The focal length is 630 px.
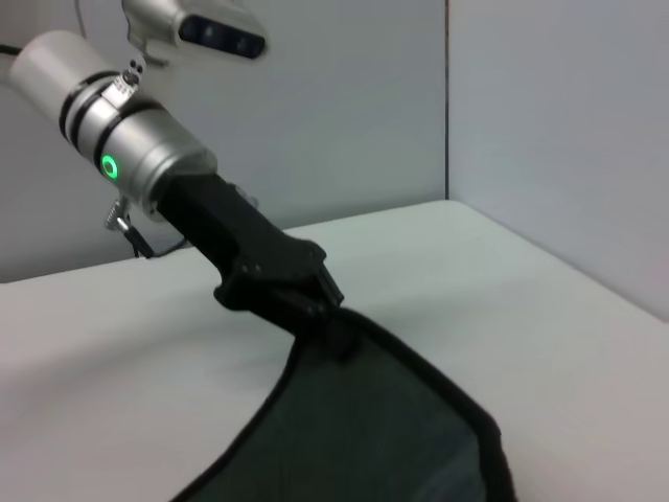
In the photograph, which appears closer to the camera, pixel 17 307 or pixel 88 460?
pixel 88 460

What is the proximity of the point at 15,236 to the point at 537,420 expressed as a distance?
0.570 m

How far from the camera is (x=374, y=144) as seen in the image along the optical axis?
0.765 m

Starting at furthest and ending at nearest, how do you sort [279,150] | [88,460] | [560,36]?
[279,150] > [560,36] > [88,460]

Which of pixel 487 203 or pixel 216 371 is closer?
pixel 216 371

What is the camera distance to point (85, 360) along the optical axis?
510mm

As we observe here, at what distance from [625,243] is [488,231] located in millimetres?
185

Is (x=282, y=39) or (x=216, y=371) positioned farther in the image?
(x=282, y=39)

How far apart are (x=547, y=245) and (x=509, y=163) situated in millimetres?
96

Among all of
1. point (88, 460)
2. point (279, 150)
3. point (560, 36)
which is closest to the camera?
point (88, 460)

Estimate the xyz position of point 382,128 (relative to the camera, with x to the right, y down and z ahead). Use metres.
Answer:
(0.048, -0.149, 0.759)

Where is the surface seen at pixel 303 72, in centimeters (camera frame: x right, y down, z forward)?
(-4.2, -19.7, 69.6)

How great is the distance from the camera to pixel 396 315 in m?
0.541

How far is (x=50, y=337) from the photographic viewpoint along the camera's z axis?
55.3 cm

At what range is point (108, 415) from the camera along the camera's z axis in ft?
1.459

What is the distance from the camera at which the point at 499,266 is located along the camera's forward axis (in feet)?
2.042

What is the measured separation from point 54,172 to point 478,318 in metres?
0.471

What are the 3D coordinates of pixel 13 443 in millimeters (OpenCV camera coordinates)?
(-219, 128, 426)

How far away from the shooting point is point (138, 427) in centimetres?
43.2

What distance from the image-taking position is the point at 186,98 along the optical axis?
0.661 meters

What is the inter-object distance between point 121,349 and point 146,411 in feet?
0.300

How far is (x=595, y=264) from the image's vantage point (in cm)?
57.7

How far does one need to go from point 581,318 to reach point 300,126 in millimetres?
372
